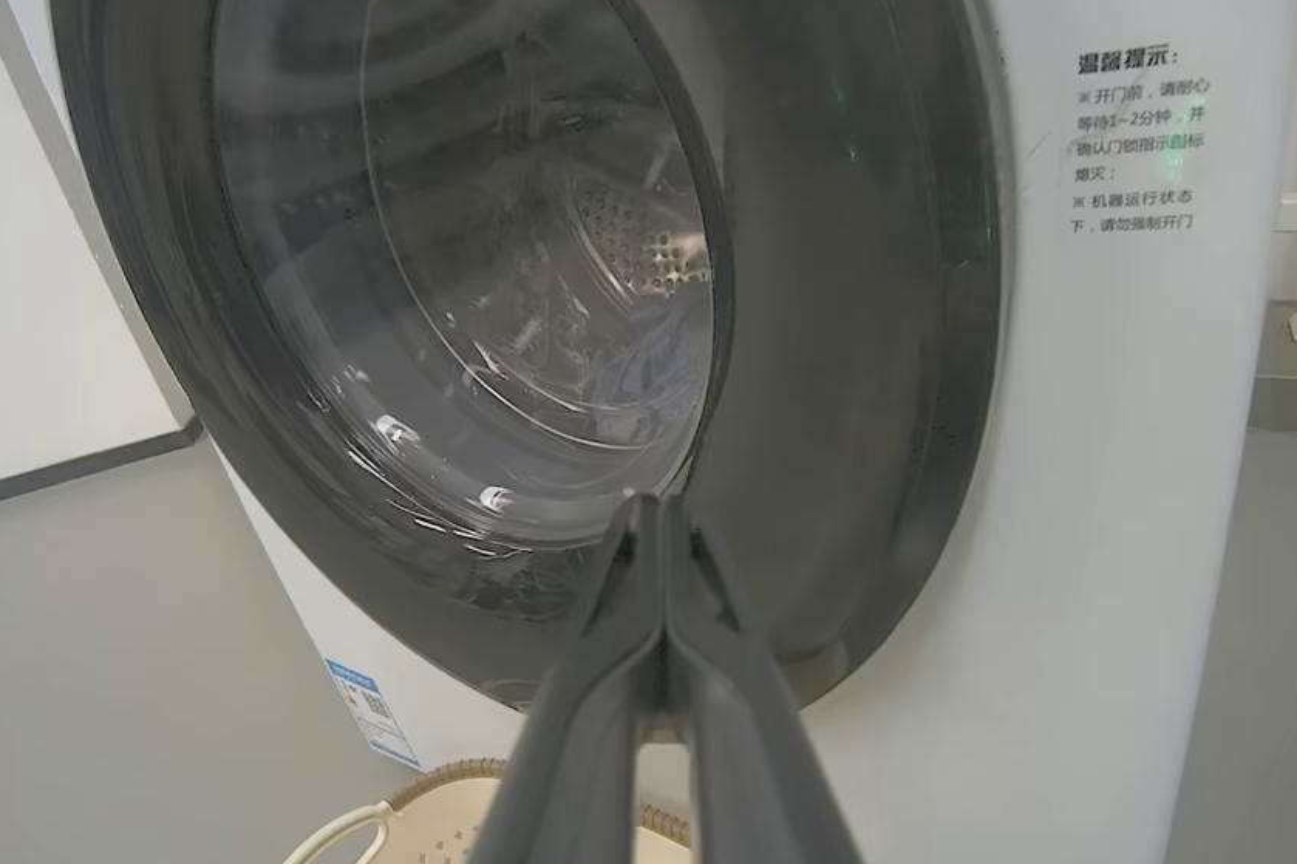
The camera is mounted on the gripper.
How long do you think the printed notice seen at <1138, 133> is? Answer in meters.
My estimate is 0.044 m.
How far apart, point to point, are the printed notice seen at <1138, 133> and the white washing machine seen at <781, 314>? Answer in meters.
Just about 0.097 m.
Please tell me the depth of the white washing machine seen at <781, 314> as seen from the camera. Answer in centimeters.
It's roughly 21.8 cm from the lens.
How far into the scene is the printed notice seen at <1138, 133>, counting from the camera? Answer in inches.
Close to 7.1 in.
